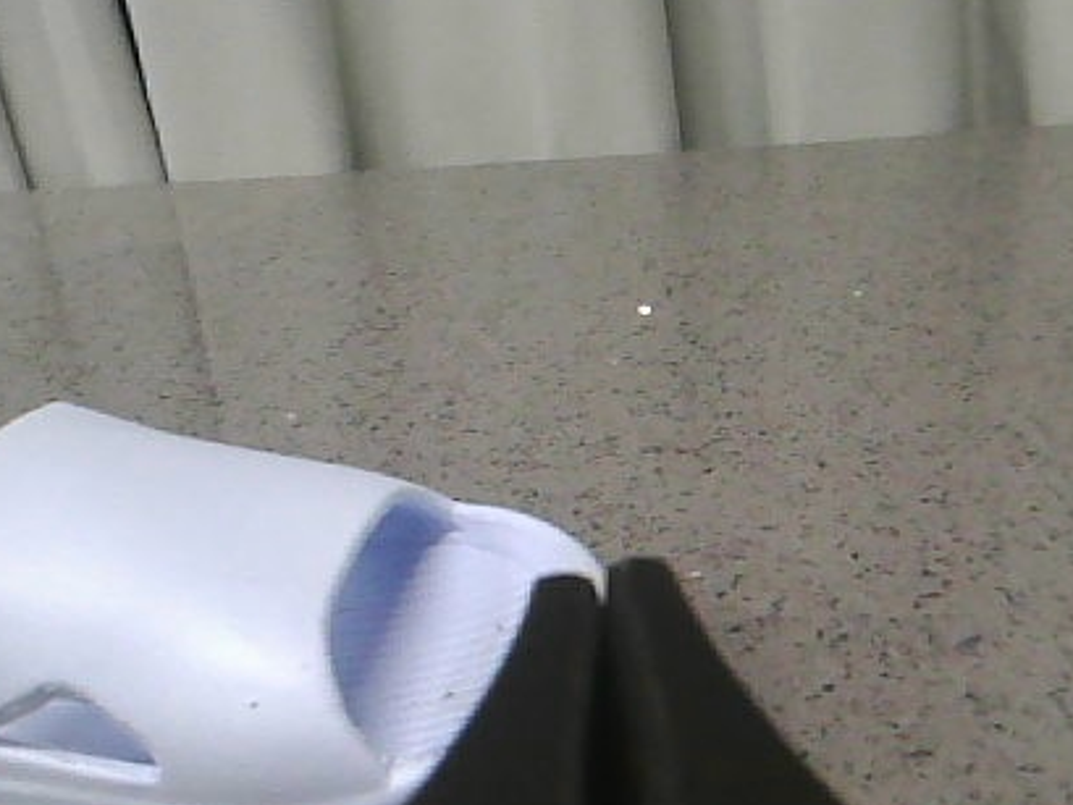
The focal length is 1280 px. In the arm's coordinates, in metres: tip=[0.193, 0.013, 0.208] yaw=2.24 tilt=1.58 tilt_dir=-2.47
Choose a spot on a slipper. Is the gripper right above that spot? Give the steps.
Slipper: pixel (137, 667)
Where the gripper would land: below the picture
Gap right in the picture ≈ -0.082 m
Gap up in the picture ≈ 0.079 m
Picture right, in the arm's axes = (cos(yaw), sin(yaw)) = (cos(2.24), sin(2.24)) = (-0.620, 0.784)
Picture up, in the arm's axes = (-sin(yaw), cos(yaw)) = (-0.784, -0.620)
Move = gap right × picture right + gap up × picture up = -0.082 × (-0.620, 0.784) + 0.079 × (-0.784, -0.620) = (-0.011, -0.113) m
New position = tip + move = (0.193, 0.013) + (-0.011, -0.113) = (0.182, -0.100) m
Distance to move = √((-0.011)² + (-0.113)²) = 0.114 m
Lined up (within 0.02 m)? 0.114 ≥ 0.02, so no
